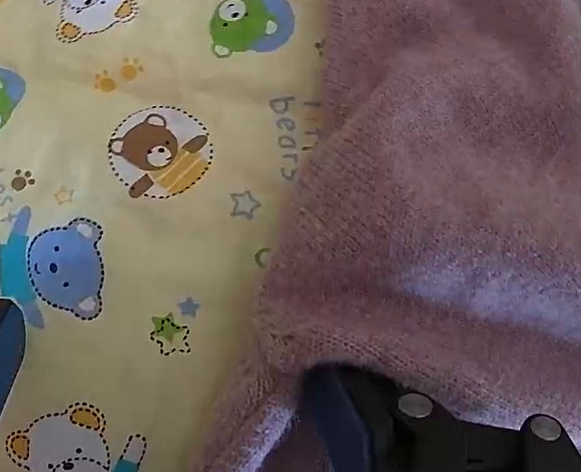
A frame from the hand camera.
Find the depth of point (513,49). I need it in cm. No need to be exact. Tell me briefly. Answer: It's 12 cm away.
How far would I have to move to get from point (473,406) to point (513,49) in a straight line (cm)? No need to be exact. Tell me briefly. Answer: Approximately 9 cm.
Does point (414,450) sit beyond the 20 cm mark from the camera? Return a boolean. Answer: false
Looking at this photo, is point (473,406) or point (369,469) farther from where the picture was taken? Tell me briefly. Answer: Point (473,406).
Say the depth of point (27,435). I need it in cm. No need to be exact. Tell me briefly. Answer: About 12 cm from the camera.
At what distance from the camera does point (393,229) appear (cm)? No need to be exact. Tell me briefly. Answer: Approximately 10 cm.
